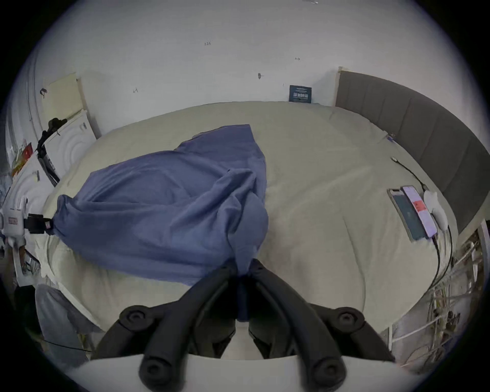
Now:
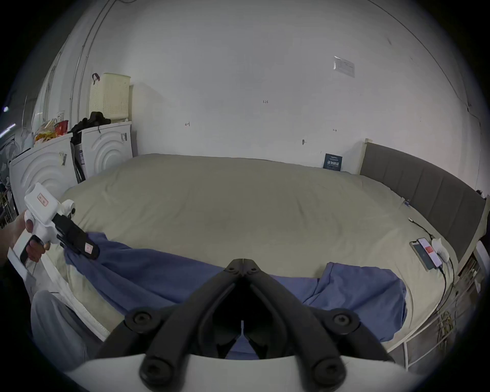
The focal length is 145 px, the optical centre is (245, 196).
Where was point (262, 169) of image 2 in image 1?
[203, 113]
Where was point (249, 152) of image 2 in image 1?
[201, 99]
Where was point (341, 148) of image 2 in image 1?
[309, 78]
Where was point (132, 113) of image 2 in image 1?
[86, 101]
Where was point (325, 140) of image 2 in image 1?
[286, 71]
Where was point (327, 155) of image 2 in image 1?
[292, 87]
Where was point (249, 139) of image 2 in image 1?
[197, 86]
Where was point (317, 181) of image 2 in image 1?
[263, 113]
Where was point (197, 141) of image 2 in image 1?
[148, 102]
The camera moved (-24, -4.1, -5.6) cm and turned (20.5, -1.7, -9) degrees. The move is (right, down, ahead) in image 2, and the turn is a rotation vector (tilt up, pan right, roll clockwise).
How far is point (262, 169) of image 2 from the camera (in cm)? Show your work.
Same point in image 1: (203, 113)
Lens distortion: too large to triangulate
Depth ≈ 80.7 cm
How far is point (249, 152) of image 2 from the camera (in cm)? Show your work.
Same point in image 1: (201, 99)
Lens distortion: too large to triangulate
Depth ≈ 114.6 cm
